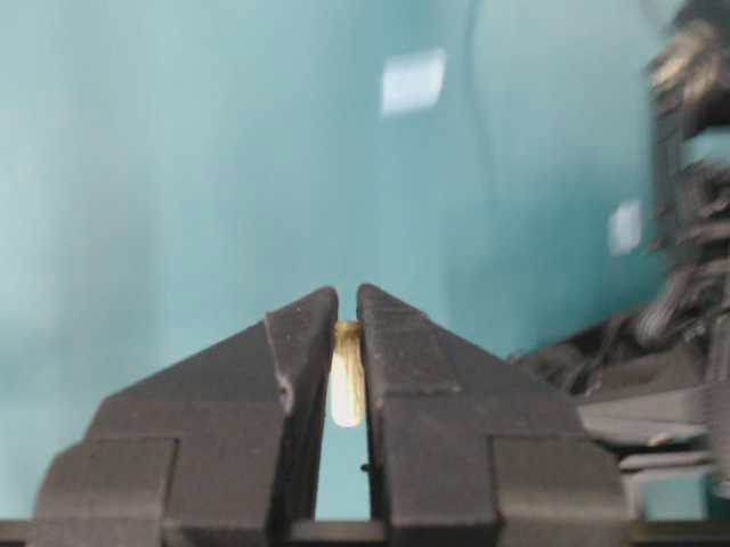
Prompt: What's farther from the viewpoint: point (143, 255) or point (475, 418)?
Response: point (143, 255)

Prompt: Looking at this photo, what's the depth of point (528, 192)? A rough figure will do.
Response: 34 cm

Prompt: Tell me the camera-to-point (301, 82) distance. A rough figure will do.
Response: 34 cm

